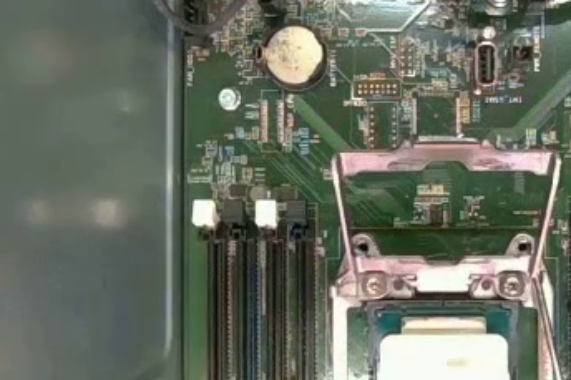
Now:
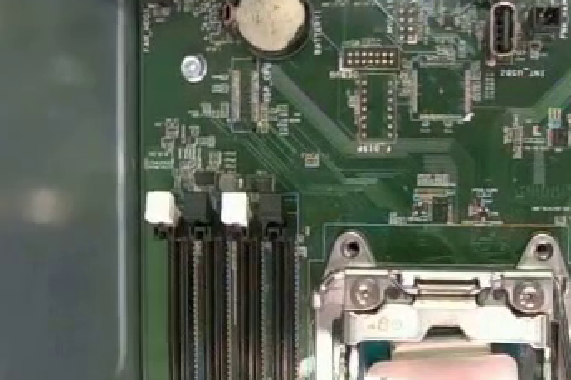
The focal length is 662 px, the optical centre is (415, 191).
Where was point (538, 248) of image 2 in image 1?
[520, 245]
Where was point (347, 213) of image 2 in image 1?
[359, 218]
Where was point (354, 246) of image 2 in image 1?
[364, 246]
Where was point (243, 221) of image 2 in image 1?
[272, 224]
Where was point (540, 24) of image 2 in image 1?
[516, 59]
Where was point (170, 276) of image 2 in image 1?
[208, 273]
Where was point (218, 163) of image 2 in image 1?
[249, 177]
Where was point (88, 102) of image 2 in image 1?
[147, 126]
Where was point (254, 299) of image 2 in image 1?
[280, 292]
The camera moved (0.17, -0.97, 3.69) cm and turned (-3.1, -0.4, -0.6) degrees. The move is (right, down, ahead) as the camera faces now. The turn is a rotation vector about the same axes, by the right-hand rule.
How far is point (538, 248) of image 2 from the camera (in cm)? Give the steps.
Same point in image 1: (520, 245)
Lens distortion: small
Corrected for the turn = (520, 245) rotated by (3.1, 0.4, 0.6) degrees = (524, 210)
Parallax in y = 210 - 248 = -38 px
Pixels from centre = 210 - 191 = 19 px
Depth = (focal length · move down - pixels from centre · move ahead) / parallax = (662 · (-0.97) - 19 · 3.69) / (-38) = (-642.14 - 70.11) / (-38) = -712.25 / (-38) = 18.7 cm
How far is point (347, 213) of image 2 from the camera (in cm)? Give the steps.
Same point in image 1: (359, 218)
Lens distortion: small
Corrected for the turn = (359, 218) rotated by (3.1, 0.4, 0.6) degrees = (364, 182)
Parallax in y = 182 - 213 = -31 px
Pixels from centre = 182 - 191 = -9 px
Depth = (focal length · move down - pixels from centre · move ahead) / parallax = (662 · (-0.97) - (-9) · 3.69) / (-31) = (-642.14 - (-33.21)) / (-31) = -608.93 / (-31) = 19.6 cm
